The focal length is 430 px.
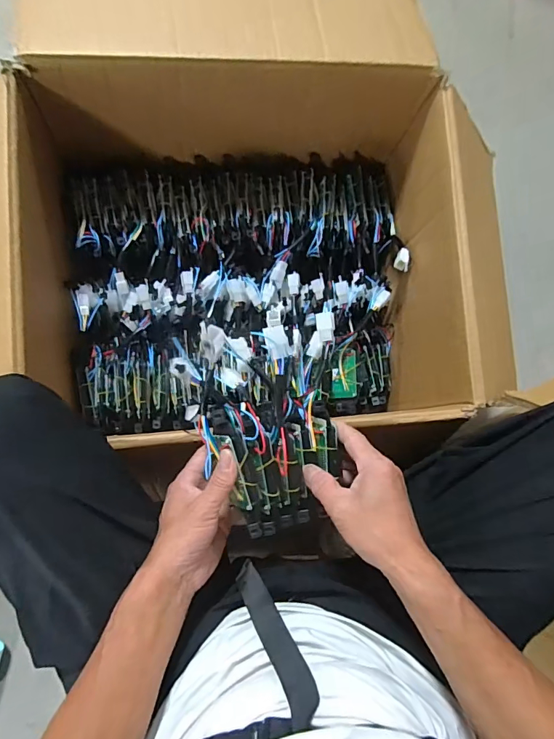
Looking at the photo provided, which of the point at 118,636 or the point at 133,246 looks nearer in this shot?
the point at 118,636

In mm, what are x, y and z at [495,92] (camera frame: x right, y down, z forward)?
(435, -548, 940)

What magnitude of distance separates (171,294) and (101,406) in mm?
210

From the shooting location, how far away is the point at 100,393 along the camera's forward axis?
1.984 ft

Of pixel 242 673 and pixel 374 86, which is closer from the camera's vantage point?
pixel 242 673

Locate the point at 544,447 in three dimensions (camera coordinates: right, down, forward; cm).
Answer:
(21.8, 6.6, 35.8)

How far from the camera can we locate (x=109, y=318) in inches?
26.09

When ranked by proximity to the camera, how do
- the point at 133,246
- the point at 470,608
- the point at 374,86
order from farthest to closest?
the point at 133,246 → the point at 374,86 → the point at 470,608

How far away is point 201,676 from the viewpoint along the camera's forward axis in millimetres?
364

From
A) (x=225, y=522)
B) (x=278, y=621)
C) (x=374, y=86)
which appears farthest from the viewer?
(x=374, y=86)

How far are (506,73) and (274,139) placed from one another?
609 millimetres

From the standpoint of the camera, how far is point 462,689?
13.21 inches

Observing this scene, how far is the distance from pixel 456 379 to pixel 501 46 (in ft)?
2.541

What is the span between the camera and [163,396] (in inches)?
24.90

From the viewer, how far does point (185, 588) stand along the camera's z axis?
1.247 feet

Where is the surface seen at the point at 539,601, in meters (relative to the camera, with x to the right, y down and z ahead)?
(0.229, 0.204, 0.370)

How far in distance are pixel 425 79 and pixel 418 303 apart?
280 mm

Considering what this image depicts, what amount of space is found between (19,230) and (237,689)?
0.505 meters

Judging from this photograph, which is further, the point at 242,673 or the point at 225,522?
the point at 225,522

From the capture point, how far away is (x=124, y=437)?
44.6cm

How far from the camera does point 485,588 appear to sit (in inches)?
14.84

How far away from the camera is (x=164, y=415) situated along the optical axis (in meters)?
0.631

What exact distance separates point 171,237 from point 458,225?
0.402m
